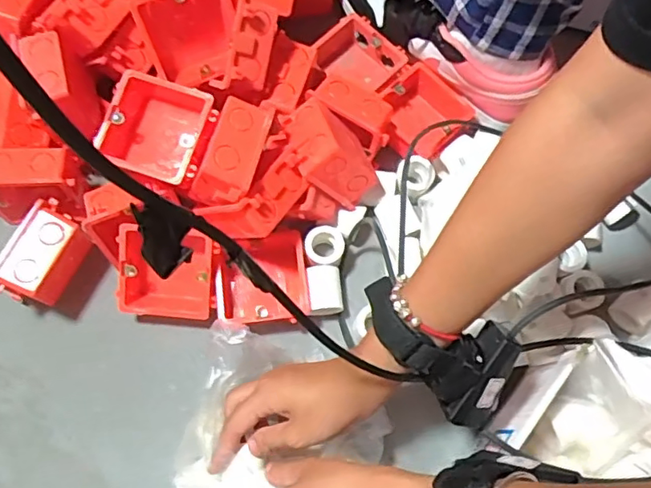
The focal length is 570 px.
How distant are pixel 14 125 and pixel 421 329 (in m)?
0.405

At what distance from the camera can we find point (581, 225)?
31.1 cm

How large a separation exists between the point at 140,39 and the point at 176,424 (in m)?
0.342

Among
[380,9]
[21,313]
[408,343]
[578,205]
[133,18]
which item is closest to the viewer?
[578,205]

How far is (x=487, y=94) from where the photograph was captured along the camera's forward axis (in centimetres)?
54.3

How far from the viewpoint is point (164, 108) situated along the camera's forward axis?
505mm

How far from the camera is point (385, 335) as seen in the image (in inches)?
14.66

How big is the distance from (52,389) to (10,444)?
0.178 ft

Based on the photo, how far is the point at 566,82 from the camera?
284 millimetres

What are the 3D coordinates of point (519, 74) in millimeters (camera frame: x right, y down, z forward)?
(182, -159, 529)

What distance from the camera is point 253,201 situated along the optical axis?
1.469 feet

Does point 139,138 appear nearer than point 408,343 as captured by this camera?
No

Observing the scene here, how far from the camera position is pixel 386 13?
1.901 feet

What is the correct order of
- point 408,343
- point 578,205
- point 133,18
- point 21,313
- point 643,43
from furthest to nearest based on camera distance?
point 21,313 → point 133,18 → point 408,343 → point 578,205 → point 643,43

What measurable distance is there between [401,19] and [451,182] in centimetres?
17.0

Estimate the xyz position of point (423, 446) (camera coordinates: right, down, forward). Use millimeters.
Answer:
(88, 183, 511)

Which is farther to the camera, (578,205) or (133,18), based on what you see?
(133,18)

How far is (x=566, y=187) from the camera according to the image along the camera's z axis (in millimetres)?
296

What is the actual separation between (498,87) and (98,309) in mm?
431

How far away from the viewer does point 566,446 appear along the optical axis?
0.456 m

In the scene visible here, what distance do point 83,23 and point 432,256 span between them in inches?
13.47

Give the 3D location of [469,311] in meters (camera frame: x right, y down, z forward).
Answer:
(0.090, 0.042, 0.352)

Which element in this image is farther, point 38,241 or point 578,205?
point 38,241
